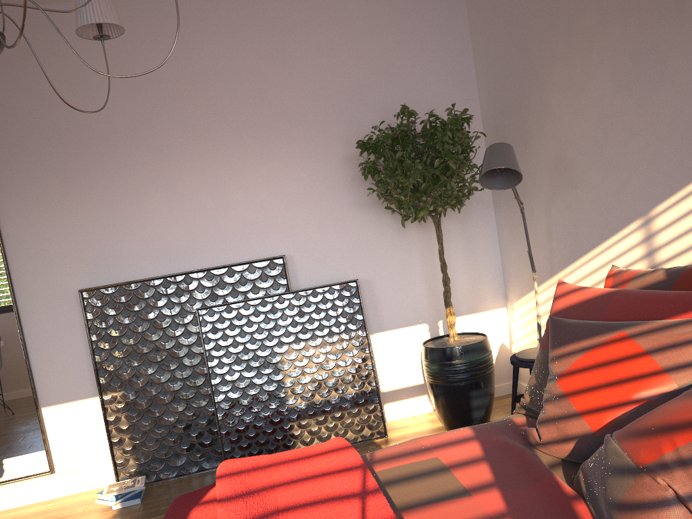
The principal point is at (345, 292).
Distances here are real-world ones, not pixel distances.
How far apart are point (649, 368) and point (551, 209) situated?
179 centimetres

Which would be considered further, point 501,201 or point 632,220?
point 501,201

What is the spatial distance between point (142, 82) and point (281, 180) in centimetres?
102

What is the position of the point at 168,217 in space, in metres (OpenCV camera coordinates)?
(-1.10, -0.46, 3.72)

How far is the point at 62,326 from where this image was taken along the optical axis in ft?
11.9

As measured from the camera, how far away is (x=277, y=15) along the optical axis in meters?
3.77

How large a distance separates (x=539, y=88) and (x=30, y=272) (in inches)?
124

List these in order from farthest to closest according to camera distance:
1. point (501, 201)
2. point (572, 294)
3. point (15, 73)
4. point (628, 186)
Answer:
point (501, 201) > point (15, 73) > point (628, 186) > point (572, 294)

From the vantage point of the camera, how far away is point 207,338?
11.9ft

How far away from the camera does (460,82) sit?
4.04m

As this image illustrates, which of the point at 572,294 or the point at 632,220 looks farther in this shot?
the point at 632,220

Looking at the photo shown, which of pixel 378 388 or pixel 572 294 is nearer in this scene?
pixel 572 294

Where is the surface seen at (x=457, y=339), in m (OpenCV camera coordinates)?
(0.70, 0.30, 3.75)

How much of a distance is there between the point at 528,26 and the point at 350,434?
8.56 ft

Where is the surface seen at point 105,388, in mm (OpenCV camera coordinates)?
(-1446, 577, 3602)

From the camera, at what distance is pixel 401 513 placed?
5.37 ft

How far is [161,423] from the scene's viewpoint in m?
3.67

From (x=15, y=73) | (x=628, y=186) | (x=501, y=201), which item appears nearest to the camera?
(x=628, y=186)

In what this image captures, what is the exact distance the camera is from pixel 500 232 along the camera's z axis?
162 inches

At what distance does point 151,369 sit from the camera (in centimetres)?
365

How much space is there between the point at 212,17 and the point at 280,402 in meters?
2.41

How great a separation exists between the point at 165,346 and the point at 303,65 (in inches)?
77.5

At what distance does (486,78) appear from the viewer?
3.92 meters
